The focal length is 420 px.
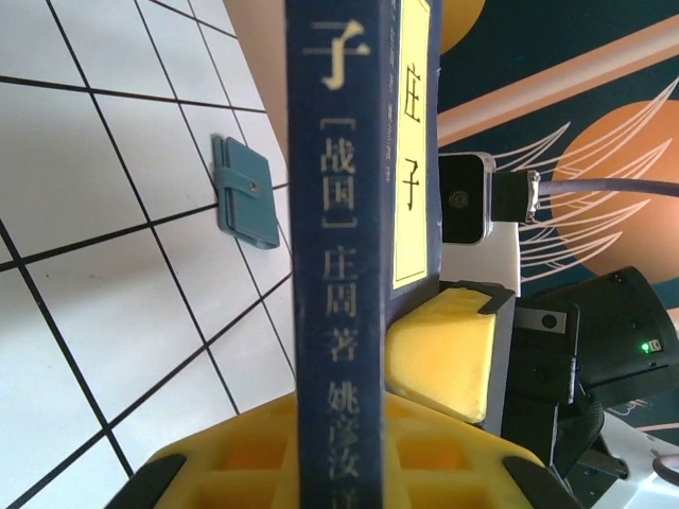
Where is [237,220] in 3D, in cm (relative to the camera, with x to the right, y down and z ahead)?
(-9.4, -3.5, 39.5)

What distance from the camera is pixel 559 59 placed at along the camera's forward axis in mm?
510

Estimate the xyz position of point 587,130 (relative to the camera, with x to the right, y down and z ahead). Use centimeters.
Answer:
(31.1, -15.7, 51.7)

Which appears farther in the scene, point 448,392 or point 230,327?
point 230,327

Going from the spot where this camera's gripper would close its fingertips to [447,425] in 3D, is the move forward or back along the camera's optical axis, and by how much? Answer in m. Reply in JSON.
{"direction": "back", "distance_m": 0.020}

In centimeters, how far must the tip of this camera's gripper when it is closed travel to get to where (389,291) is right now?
3.8

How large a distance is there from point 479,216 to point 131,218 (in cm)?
23.0

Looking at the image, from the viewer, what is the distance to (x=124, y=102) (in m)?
0.32

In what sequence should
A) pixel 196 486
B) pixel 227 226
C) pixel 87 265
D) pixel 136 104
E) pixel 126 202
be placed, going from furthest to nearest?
pixel 227 226
pixel 136 104
pixel 126 202
pixel 87 265
pixel 196 486

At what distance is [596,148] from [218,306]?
1.603ft

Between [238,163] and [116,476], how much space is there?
29.0cm

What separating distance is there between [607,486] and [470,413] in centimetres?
20.3

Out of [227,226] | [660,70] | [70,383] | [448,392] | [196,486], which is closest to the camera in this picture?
[196,486]

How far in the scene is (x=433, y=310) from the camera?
135mm

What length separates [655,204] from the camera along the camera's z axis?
50.4 centimetres

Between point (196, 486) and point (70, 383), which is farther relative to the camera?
point (70, 383)

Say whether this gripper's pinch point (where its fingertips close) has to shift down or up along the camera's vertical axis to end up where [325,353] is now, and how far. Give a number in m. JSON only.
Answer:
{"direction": "up", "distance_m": 0.023}

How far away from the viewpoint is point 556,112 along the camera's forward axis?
52.3cm

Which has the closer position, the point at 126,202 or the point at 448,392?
the point at 448,392

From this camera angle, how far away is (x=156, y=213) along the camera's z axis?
0.31m

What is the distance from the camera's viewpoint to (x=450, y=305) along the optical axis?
140mm

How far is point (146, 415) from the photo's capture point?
0.832 feet

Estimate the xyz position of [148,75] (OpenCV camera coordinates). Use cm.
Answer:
(-16.0, -15.3, 35.2)

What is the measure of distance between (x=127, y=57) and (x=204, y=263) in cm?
17.6

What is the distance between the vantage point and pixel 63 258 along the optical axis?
0.770ft

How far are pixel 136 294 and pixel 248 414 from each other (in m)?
0.23

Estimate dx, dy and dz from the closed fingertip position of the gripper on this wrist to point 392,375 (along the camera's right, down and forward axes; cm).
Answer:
(1.4, 0.0, 2.5)
